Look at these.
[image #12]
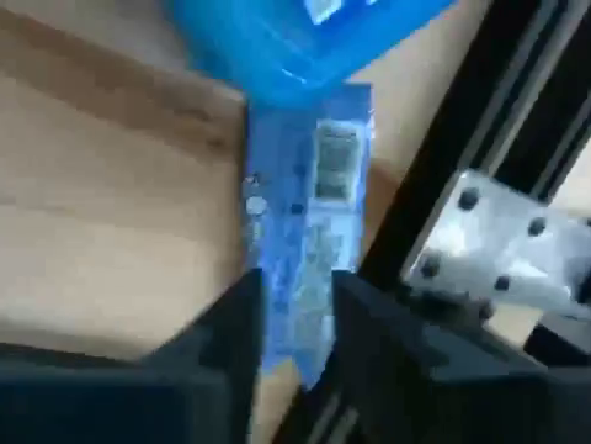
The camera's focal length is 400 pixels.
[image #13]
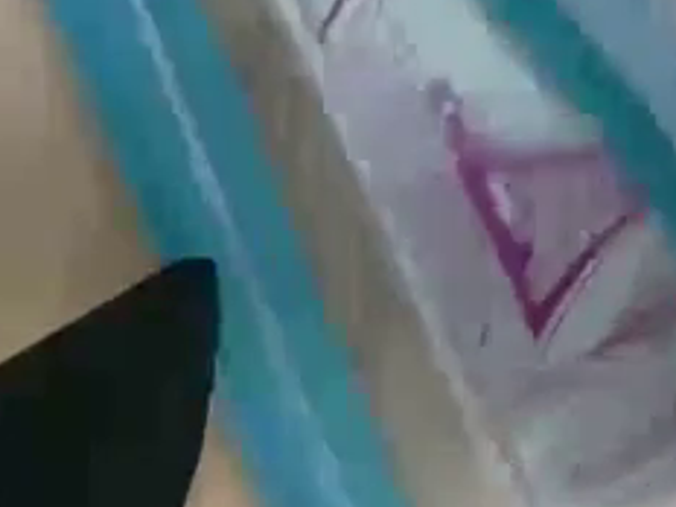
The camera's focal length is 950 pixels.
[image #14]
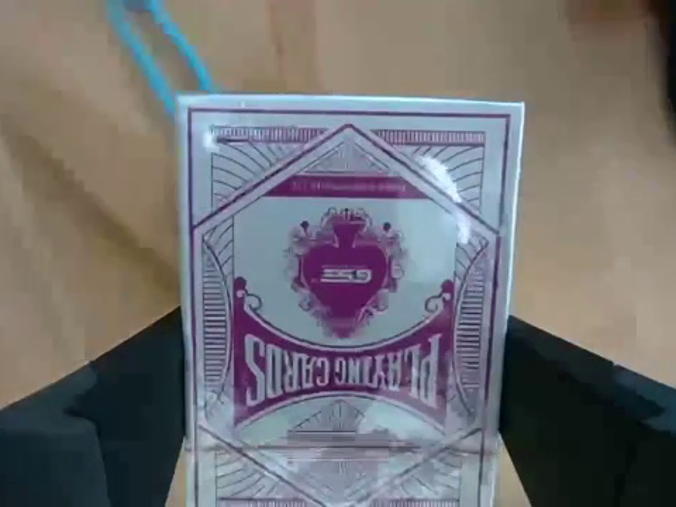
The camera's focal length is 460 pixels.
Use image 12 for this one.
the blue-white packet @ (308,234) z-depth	12.8 centimeters.
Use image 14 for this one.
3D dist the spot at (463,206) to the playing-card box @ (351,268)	2.4 centimeters.
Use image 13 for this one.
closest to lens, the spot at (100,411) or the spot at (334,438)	The spot at (100,411).
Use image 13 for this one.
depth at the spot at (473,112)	11.8 centimeters.
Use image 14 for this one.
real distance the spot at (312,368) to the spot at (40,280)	9.9 centimeters.
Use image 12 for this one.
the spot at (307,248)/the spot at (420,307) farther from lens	The spot at (420,307).
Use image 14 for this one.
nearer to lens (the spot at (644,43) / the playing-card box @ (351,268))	The playing-card box @ (351,268).
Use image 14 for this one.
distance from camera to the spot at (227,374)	8.7 centimeters.
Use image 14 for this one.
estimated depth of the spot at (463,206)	8.7 centimeters.
